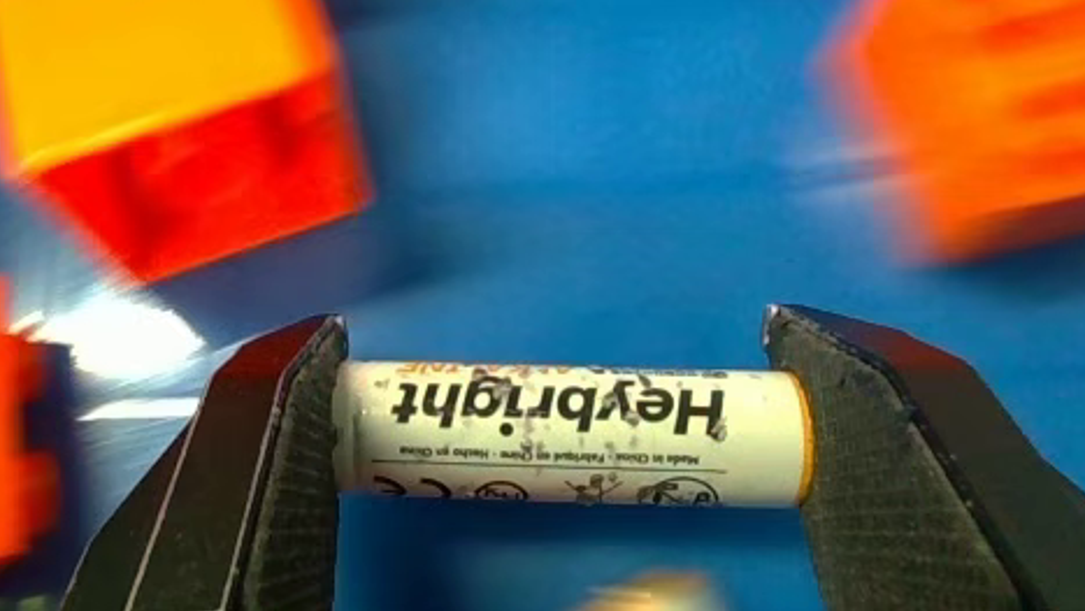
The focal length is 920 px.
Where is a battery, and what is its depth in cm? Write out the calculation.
Location: (440, 430)
Opposite edges: (336, 428), (813, 441)
Apparent size = √((813 - 336)² + (441 - 428)²) = 477 px
Real size ≈ 4.7 cm
Distance from the camera = focal length · real size / apparent size = 920 · 4.7 / 477 = 9.1 cm
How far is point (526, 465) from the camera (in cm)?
9.3
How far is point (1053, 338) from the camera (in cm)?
11.1
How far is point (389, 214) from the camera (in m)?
0.124
